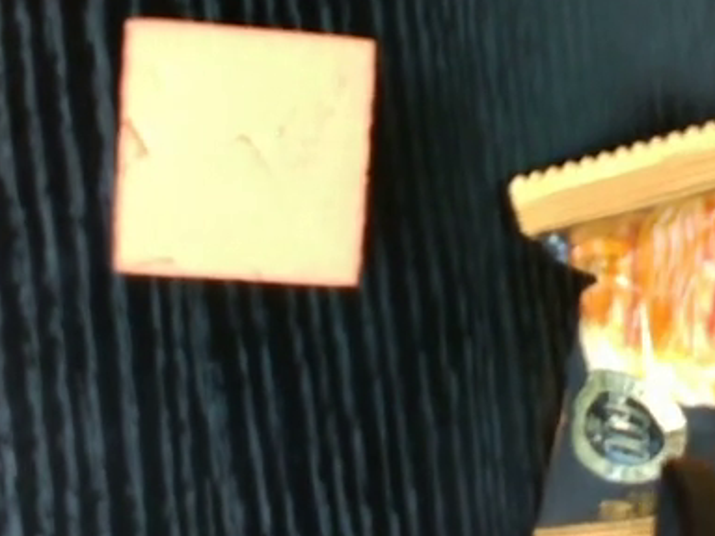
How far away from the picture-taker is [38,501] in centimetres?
19.3

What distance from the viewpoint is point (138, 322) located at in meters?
0.192

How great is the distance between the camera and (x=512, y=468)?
0.204 metres

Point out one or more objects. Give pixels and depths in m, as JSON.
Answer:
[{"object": "black tabletop", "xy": [0, 475], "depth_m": 0.192}]

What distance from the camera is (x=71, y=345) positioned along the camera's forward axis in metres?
0.191

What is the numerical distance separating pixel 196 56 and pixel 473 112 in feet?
0.193

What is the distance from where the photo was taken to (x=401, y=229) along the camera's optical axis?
7.76 inches

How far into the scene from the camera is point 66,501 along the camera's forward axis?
0.194 m

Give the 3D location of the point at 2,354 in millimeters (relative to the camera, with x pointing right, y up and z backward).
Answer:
(-58, -14, -190)

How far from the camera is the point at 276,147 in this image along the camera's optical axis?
0.157 metres

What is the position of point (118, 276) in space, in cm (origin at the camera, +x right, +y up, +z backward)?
(-4.0, -0.1, -19.1)

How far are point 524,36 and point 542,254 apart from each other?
1.53 inches

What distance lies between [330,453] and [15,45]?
0.282ft

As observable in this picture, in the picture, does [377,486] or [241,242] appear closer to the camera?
[241,242]

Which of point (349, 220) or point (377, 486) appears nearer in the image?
point (349, 220)

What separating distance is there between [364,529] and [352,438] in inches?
0.64

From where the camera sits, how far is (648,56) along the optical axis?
20.0 cm
